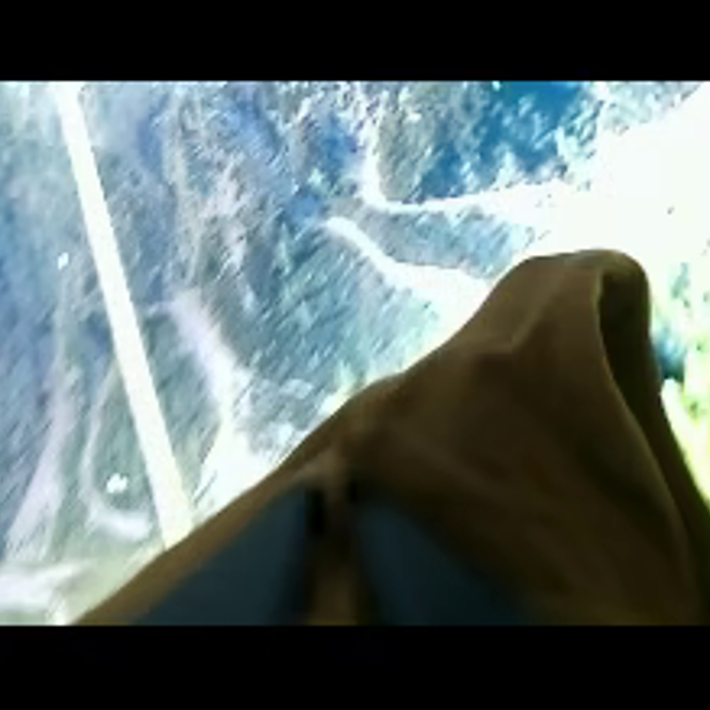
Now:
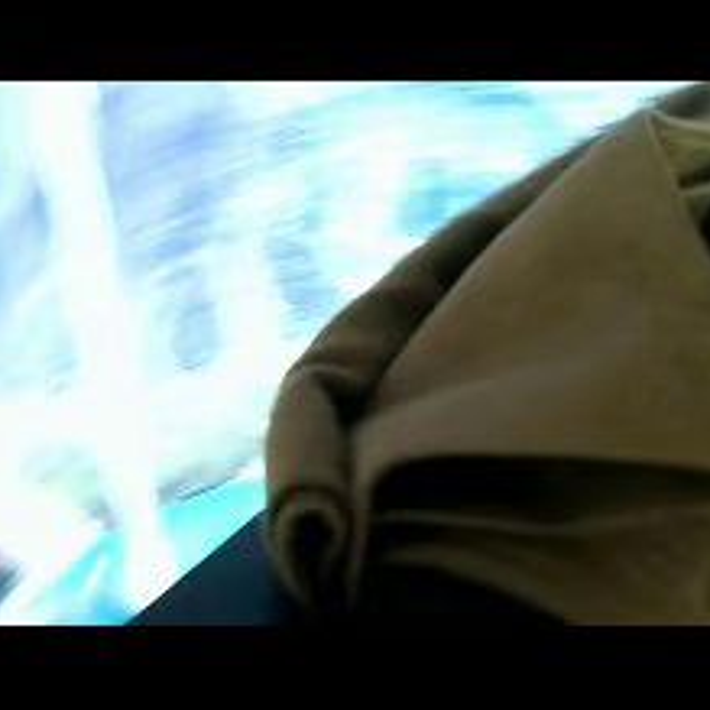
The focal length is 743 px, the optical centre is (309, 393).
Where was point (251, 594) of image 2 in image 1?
on the gripper
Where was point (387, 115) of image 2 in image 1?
out of view
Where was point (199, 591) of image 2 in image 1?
on the gripper
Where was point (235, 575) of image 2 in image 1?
on the gripper
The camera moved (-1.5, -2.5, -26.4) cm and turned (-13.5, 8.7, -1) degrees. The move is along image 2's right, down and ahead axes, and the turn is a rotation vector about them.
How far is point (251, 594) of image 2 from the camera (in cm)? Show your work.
Match in image 1: it moves with the camera, so can't triangulate
Depth by eye ≈ 11.0 cm
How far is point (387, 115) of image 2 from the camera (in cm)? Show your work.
Match in image 1: out of view, so can't triangulate
Depth by eye ≈ 51.2 cm
